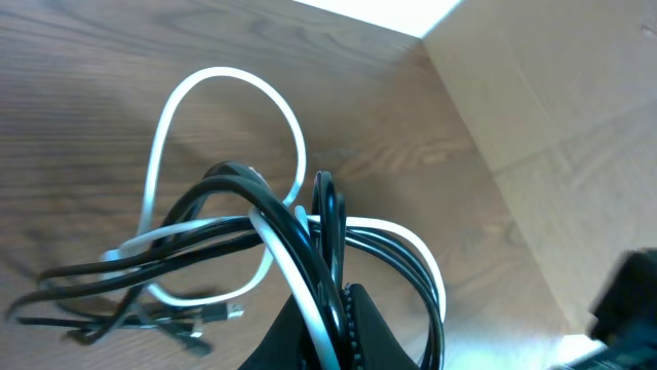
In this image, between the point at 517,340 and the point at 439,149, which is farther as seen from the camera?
the point at 439,149

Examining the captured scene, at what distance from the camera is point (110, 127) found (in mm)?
313

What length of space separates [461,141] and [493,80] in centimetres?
16.0

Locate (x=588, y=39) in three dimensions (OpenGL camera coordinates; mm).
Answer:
(502, 284, -642)

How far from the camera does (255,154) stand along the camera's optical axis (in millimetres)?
404

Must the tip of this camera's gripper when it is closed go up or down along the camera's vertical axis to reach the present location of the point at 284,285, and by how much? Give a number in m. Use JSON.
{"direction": "down", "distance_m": 0.073}

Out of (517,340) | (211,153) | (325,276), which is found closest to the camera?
(325,276)

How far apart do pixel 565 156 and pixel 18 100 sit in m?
0.87

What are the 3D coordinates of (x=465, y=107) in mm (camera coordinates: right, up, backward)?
(340, 197, -839)

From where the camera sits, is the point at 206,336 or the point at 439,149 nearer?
the point at 206,336

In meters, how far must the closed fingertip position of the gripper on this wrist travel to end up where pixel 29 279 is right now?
0.26

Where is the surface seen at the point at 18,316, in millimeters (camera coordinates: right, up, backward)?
(-213, -89, -226)

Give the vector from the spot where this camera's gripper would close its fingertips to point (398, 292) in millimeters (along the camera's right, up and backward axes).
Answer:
(95, -114, -365)

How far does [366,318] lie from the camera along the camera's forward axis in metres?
0.07

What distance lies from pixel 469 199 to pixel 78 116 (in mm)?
658

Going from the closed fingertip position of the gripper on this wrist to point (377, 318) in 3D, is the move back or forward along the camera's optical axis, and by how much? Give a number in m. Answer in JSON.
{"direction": "back", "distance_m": 0.021}

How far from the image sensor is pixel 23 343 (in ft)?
0.73

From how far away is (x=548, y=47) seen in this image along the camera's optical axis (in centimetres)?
69.2

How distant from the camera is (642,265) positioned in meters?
0.15

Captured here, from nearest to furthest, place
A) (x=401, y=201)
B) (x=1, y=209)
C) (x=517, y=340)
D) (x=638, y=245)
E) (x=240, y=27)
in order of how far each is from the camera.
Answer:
(x=1, y=209), (x=240, y=27), (x=401, y=201), (x=517, y=340), (x=638, y=245)

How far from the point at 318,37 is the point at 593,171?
1.998ft

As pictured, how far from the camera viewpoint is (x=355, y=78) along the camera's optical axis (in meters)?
0.61

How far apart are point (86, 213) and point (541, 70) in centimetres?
82.9

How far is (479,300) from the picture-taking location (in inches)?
22.52

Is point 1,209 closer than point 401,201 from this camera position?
Yes

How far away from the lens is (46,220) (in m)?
0.26

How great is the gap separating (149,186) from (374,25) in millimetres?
634
